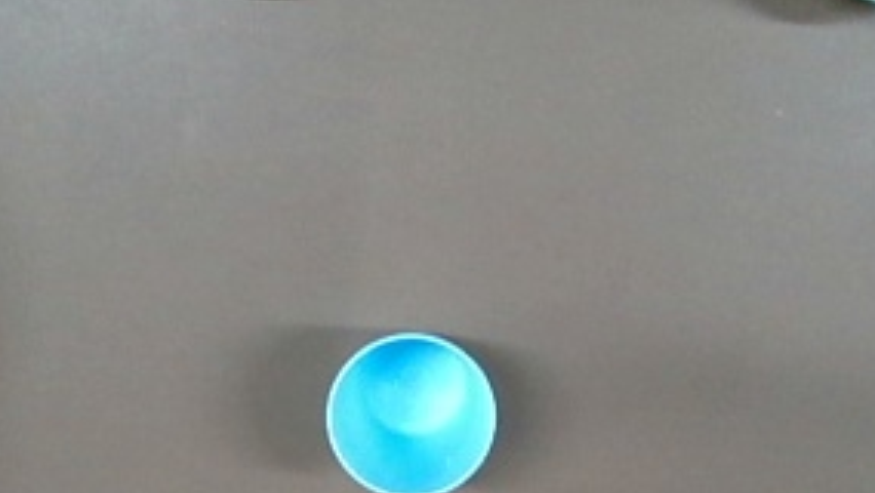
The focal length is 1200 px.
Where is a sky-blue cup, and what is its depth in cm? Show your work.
Location: (411, 408)
Endpoints: (328, 415), (494, 415)
Span in the image = 494 − 328 = 166 px
True span ≈ 8.3 cm
Distance from the camera = focal length × true span ÷ span in the image = 1200 × 8.3 ÷ 166 = 60.0 cm
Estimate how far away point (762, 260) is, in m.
0.613
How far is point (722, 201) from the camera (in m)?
0.608
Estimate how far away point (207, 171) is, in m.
0.609
